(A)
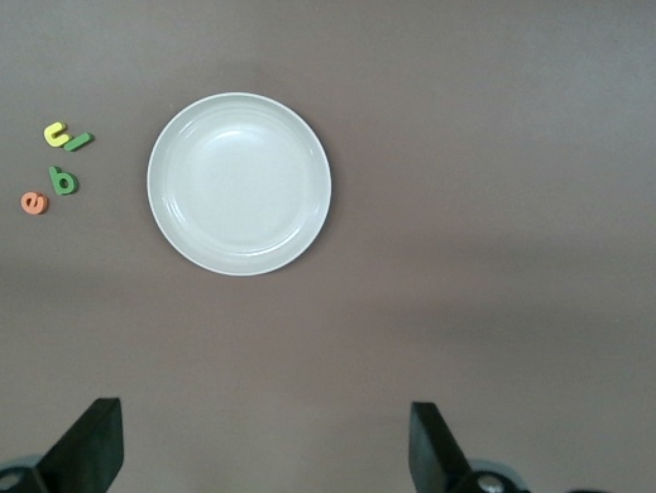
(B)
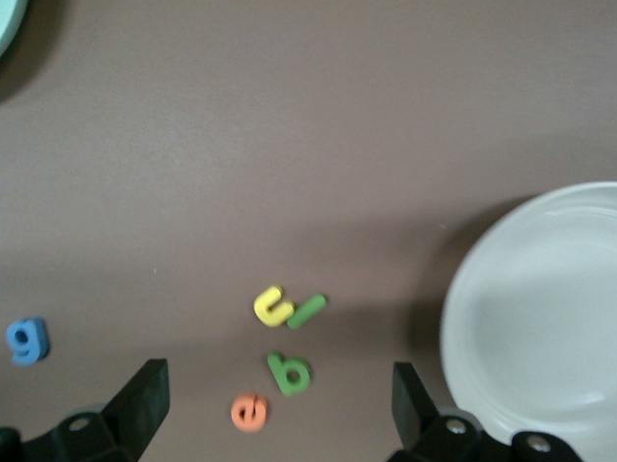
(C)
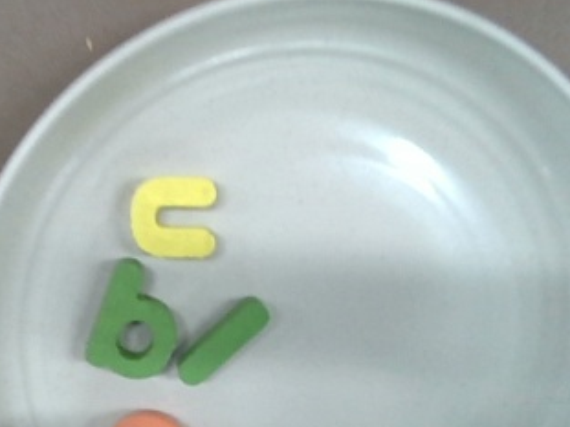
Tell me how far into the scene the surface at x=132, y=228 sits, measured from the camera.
199 mm from the camera.
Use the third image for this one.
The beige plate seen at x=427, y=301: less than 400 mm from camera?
yes
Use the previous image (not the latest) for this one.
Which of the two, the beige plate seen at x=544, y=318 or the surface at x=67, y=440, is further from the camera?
The beige plate seen at x=544, y=318 is further away.
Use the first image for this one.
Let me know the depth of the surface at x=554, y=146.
I'd say 546 mm.
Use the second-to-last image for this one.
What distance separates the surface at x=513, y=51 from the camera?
252 mm from the camera.
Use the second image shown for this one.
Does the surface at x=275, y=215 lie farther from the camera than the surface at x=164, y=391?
yes
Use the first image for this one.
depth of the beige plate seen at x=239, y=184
Its depth is about 544 mm.
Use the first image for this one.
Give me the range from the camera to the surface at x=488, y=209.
Approximately 561 mm.
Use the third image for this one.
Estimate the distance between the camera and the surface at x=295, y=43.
Roughly 201 mm from the viewpoint.
